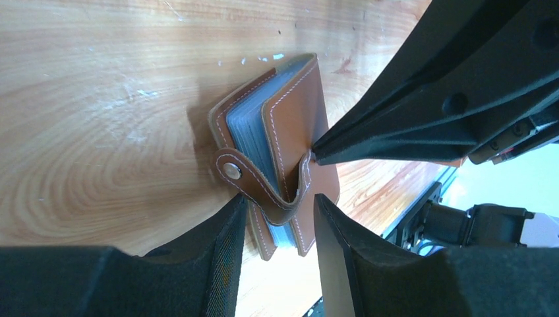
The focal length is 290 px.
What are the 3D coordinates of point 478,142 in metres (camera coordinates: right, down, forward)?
(0.093, -0.009, 0.135)

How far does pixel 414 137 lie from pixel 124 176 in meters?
0.131

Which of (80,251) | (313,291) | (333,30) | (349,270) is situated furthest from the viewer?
(313,291)

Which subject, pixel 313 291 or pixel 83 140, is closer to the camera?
pixel 83 140

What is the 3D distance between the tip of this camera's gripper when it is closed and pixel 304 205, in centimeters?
1.6

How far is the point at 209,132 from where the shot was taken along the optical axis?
13.8cm

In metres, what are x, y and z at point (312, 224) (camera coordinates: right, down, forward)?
(0.017, 0.038, 0.171)

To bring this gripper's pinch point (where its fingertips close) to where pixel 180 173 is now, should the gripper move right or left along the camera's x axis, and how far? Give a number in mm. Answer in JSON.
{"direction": "left", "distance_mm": 47}

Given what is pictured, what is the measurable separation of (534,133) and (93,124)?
0.553 feet

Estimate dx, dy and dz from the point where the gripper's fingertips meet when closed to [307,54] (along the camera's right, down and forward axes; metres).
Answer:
(0.015, -0.087, 0.032)

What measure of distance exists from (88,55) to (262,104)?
0.066 m

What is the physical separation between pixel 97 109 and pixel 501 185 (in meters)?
0.812

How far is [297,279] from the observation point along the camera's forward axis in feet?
0.747

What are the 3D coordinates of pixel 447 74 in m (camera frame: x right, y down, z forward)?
(0.062, -0.033, 0.107)

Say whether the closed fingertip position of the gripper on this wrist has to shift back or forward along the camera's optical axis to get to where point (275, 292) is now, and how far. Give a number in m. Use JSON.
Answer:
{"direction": "forward", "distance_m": 0.058}

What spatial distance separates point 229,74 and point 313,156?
0.065m

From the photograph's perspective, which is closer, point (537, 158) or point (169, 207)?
point (169, 207)

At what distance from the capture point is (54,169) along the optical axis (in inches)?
3.74

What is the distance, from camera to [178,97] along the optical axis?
0.123 m

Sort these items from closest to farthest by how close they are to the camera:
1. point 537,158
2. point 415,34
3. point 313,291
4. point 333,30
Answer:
point 415,34 → point 333,30 → point 313,291 → point 537,158

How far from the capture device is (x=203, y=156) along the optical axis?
13.8 cm

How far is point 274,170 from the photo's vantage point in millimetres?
137

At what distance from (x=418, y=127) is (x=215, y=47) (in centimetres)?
9.7

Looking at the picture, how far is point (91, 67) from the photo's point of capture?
0.097 m

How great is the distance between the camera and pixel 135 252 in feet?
0.401

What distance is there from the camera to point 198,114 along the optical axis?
132 mm

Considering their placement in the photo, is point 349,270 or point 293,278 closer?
point 349,270
